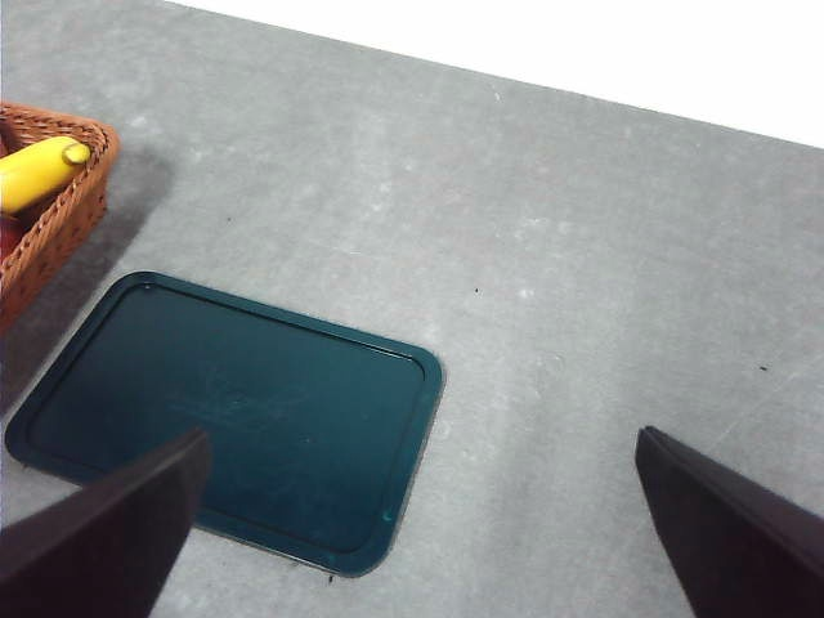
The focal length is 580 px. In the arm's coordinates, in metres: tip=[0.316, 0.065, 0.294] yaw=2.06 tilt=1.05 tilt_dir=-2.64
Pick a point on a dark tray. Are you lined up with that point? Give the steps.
Dark tray: at (316, 411)
Spot straight below the gripper: below the image
Gap right in the image ≈ -0.079 m
Gap up in the image ≈ 0.145 m
Image right, in the arm's axes = (cos(yaw), sin(yaw)) = (cos(2.06), sin(2.06)) = (-0.470, 0.883)
Image up, in the arm's axes = (-sin(yaw), cos(yaw)) = (-0.883, -0.470)
Move = gap right * image right + gap up * image up = -0.079 * (-0.470, 0.883) + 0.145 * (-0.883, -0.470) = (-0.091, -0.138) m
Target = tip + move = (0.316, 0.065) + (-0.091, -0.138) = (0.225, -0.073) m
Length of the move = sqrt((-0.091)^2 + (-0.138)^2) = 0.165 m
Lined up (within 0.02 m)? 0.165 >= 0.02, so no
